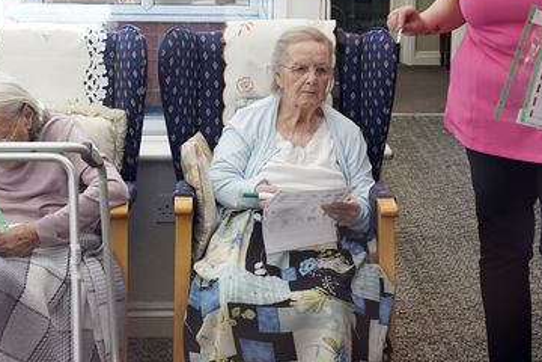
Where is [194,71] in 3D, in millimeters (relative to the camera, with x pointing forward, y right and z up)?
(3076, -202, 290)

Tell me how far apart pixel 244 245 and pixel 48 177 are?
0.48m

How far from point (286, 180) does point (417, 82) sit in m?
5.63

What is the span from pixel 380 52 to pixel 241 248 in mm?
708

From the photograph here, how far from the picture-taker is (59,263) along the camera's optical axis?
2.62 metres

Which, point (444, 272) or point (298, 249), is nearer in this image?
point (298, 249)

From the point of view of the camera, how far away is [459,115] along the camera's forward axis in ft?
8.69

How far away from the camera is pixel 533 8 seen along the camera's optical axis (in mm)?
2409

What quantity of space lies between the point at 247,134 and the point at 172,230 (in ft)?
1.89

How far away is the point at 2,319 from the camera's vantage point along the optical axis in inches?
98.1

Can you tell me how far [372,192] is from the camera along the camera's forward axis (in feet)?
9.21

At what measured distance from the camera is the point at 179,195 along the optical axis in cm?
276

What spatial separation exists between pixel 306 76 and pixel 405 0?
625 cm

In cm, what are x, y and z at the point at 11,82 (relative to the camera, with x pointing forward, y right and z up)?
(268, -60, 23)

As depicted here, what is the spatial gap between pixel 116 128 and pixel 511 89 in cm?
102

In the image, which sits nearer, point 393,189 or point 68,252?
point 68,252

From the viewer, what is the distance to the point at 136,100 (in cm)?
302

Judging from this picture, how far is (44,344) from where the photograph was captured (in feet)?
8.26

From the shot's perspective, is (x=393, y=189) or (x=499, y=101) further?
(x=393, y=189)

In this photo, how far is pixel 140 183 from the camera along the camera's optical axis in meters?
3.26

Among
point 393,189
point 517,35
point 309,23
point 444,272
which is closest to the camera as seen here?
point 517,35

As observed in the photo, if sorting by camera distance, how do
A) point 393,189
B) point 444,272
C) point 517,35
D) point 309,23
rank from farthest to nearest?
point 393,189, point 444,272, point 309,23, point 517,35

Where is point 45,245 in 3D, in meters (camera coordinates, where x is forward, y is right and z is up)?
(2.61, -0.51, -0.14)
